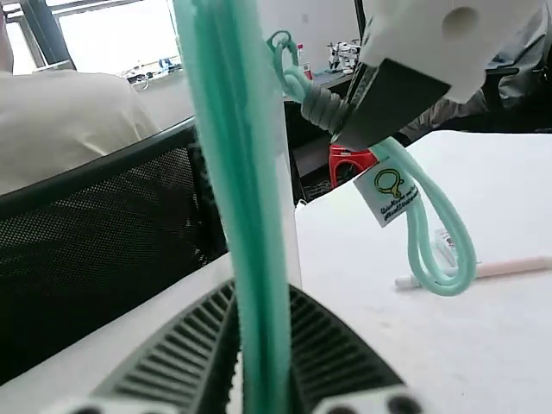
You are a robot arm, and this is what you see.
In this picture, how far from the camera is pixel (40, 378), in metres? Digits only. 0.420
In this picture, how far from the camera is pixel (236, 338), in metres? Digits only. 0.107
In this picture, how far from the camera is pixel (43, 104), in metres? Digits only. 0.525
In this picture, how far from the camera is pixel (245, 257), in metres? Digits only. 0.099
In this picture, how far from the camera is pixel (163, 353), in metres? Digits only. 0.092
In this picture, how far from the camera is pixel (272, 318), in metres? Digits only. 0.102
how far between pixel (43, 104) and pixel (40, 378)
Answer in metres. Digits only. 0.344
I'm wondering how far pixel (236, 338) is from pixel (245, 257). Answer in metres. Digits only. 0.024
